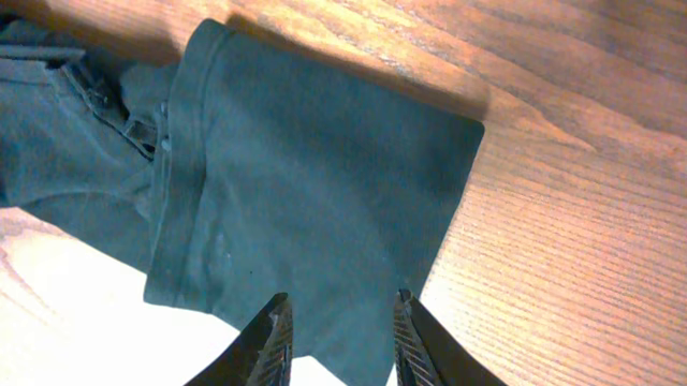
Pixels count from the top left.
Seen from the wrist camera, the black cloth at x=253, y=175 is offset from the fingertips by 5.3 cm to the left.
